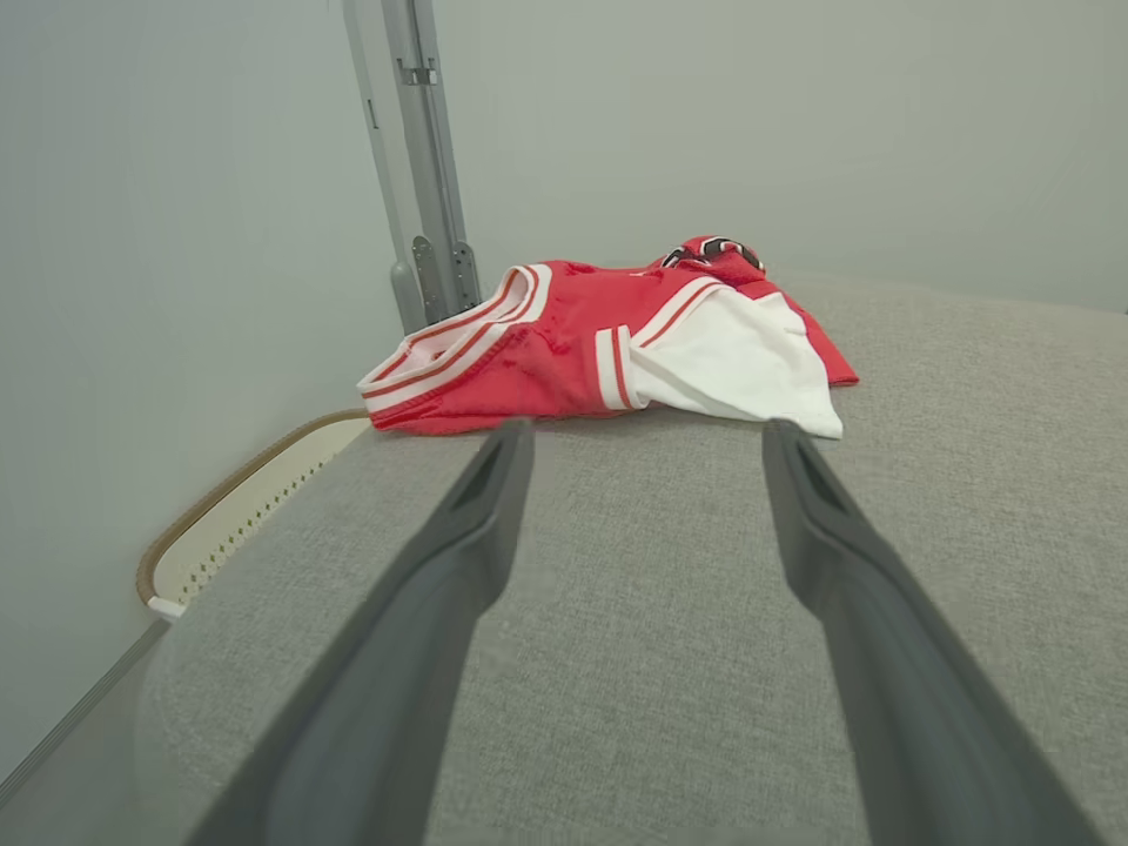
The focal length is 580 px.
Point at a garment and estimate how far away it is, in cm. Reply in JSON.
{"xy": [596, 342], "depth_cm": 29.8}
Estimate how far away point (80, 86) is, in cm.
40.9
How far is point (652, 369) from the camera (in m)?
0.301
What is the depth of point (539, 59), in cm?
77.3
